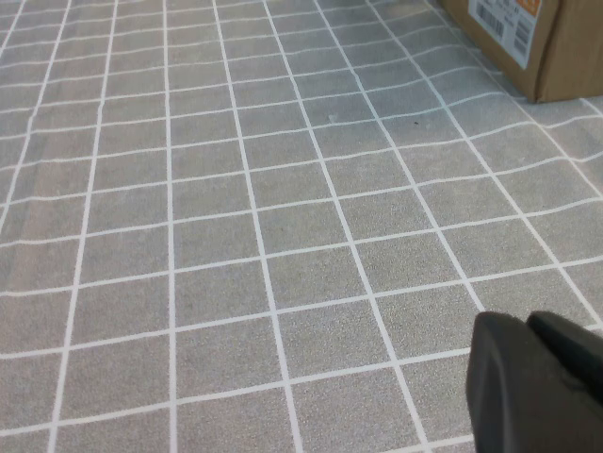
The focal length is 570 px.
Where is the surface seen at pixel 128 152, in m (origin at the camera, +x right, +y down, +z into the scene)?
(-0.113, -0.058, 0.383)

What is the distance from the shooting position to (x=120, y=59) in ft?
1.584

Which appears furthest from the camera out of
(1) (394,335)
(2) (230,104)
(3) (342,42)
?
(3) (342,42)

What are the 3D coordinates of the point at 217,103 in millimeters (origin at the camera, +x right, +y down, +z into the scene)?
(-60, -101, 425)

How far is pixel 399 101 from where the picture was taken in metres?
0.413

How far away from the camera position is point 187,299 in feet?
0.936

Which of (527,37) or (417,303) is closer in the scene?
(417,303)

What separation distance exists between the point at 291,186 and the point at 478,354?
0.817 ft

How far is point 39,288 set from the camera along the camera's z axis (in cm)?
29.6

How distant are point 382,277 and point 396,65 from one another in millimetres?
228

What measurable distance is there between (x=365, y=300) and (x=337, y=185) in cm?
9.2

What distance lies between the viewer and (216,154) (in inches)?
14.85

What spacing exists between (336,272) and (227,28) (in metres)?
0.317

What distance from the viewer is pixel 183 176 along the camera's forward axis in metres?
0.361

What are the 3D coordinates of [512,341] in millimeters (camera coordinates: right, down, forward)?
(33, 16, 88)

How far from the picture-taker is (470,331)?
0.263 metres

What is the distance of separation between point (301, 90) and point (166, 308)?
8.70 inches

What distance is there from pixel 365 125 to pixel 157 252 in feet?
0.557

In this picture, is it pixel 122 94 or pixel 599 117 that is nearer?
pixel 599 117

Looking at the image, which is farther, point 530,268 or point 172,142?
point 172,142

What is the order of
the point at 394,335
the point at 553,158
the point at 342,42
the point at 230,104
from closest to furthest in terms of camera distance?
the point at 394,335 → the point at 553,158 → the point at 230,104 → the point at 342,42

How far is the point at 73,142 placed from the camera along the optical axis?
0.393 m

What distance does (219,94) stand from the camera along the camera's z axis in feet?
1.420
